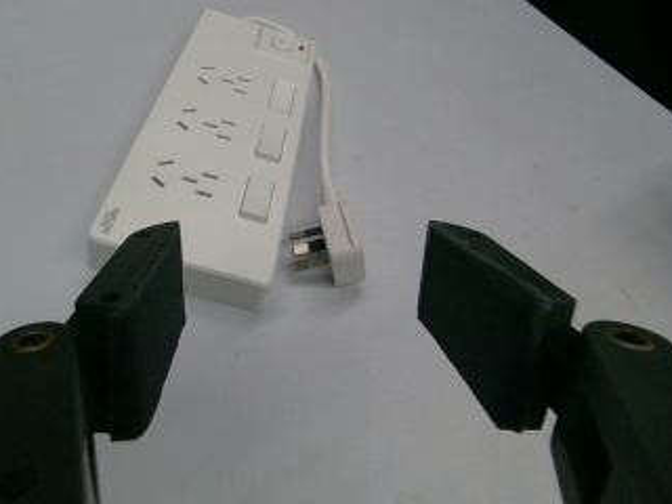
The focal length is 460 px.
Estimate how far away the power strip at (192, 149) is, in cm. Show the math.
Real size ≈ 8.3 cm
Edge pixels: (139, 134), (291, 177)
Size in the image = sqrt((291 - 139)^2 + (177 - 134)^2) = 158 px
Distance = focal length * real size / size in the image = 460 * 8.3 / 158 = 24.2 cm
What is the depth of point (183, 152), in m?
0.24
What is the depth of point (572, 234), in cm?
31.6
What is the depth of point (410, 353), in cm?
23.1
